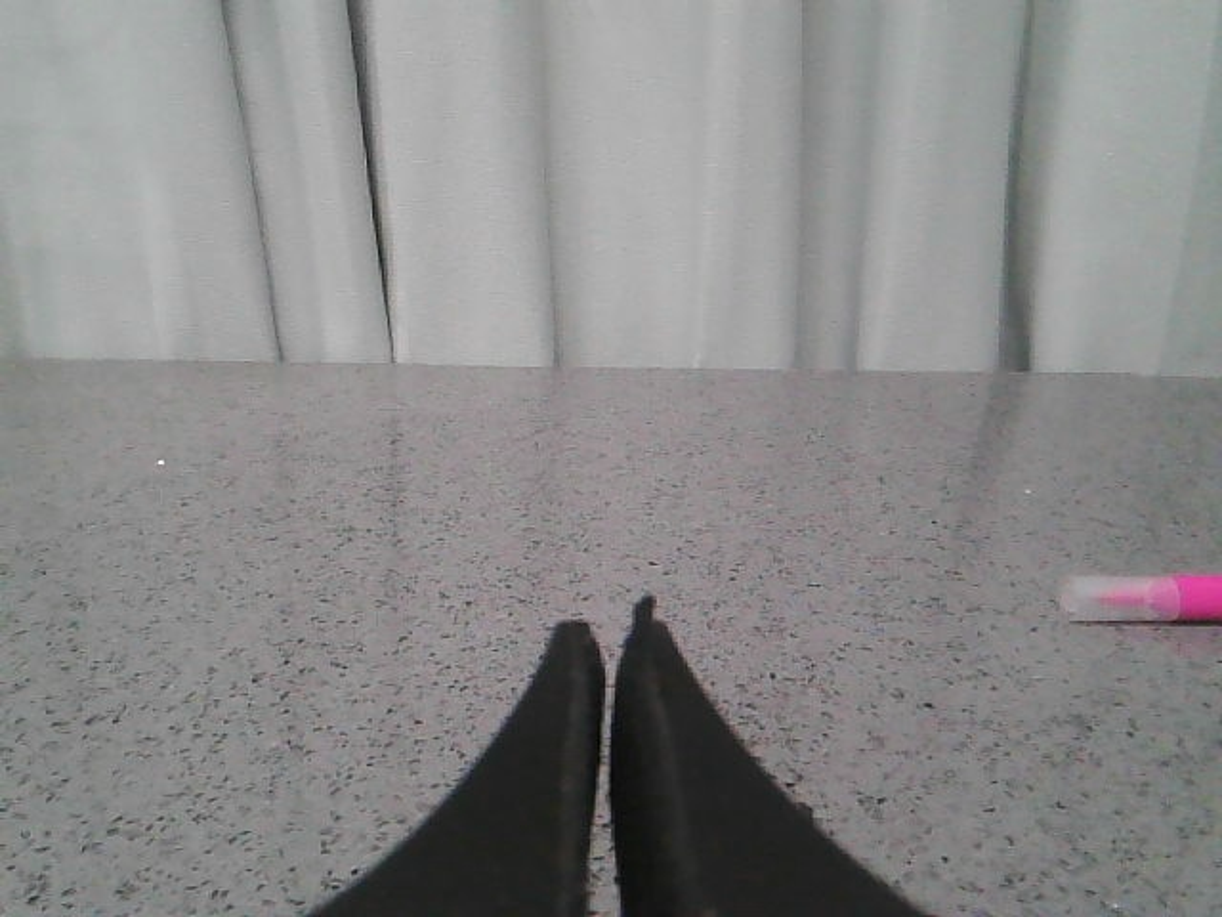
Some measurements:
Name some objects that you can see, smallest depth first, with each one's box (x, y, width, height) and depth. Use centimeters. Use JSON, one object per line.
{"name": "pink marker", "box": [1060, 573, 162, 50], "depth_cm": 32.3}
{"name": "white curtain", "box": [0, 0, 1222, 374], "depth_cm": 59.8}

